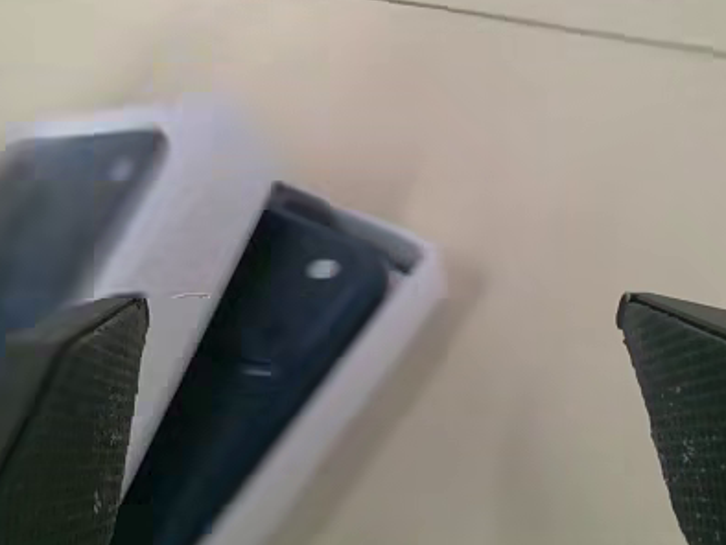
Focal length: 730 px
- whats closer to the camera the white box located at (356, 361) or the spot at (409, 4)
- The white box located at (356, 361).
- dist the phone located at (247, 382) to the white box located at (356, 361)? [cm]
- 2.5 cm.
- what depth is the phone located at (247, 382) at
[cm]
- 15.7 cm.
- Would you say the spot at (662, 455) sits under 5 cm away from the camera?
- Nope.
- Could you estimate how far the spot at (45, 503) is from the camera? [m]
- 0.064 m.
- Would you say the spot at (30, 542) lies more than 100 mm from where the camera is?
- Nope.
